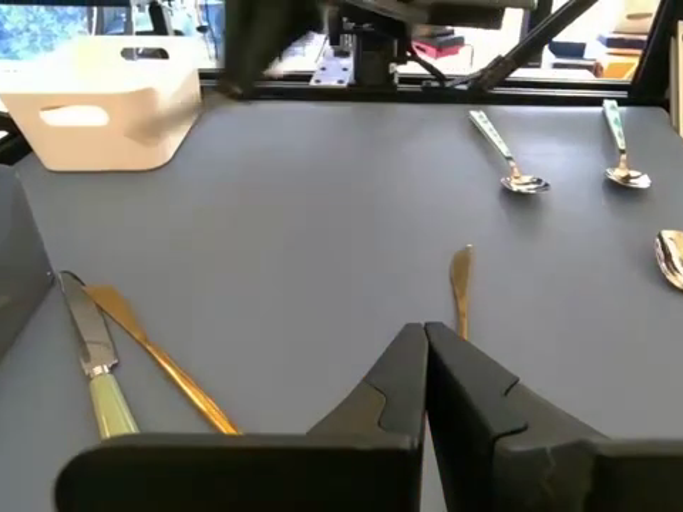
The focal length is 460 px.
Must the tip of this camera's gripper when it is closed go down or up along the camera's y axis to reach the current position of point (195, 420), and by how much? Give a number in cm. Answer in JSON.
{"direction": "down", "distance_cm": 6.8}

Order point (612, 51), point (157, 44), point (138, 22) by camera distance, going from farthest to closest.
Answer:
point (612, 51) > point (138, 22) > point (157, 44)

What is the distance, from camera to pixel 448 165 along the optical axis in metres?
0.465

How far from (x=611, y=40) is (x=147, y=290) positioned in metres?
3.433

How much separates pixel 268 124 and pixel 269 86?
3.81 inches

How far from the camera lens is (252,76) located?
0.283 meters

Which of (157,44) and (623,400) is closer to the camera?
(623,400)

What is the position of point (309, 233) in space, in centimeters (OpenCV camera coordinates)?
(-2.5, -1.8, 38.3)

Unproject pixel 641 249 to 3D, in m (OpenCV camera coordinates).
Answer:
(0.242, -0.005, 0.351)

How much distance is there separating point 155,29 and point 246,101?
68.56 inches

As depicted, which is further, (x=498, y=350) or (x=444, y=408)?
(x=498, y=350)

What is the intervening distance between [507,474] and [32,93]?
510mm

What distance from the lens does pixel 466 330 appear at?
0.291 m

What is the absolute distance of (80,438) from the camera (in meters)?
0.246

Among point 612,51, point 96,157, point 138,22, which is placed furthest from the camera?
point 612,51

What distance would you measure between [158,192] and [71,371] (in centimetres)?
20.5

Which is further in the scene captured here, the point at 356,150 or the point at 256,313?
the point at 356,150

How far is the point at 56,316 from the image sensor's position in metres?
0.317

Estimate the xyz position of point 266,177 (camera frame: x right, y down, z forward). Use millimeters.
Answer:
(-72, -77, 457)

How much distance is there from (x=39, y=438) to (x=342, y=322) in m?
0.173

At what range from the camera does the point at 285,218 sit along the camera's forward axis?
401 mm

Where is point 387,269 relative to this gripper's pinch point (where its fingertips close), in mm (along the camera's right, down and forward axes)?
(16, -10, 235)

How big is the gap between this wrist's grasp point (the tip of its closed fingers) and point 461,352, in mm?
24

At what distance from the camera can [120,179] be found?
46.4cm

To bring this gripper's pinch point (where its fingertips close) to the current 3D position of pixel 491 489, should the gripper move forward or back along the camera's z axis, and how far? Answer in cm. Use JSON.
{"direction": "back", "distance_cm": 4.9}

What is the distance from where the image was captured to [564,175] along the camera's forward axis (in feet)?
1.455

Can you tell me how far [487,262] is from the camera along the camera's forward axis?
345 mm
